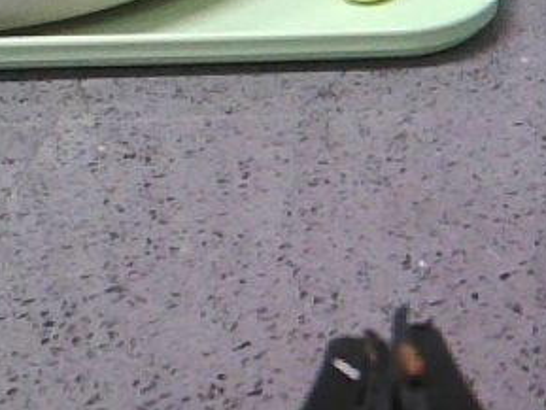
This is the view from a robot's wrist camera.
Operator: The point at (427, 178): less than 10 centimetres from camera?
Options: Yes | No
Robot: No
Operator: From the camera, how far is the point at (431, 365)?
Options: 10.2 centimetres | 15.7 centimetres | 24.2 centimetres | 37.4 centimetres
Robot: 10.2 centimetres
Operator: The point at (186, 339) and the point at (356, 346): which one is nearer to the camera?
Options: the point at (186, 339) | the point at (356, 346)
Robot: the point at (356, 346)
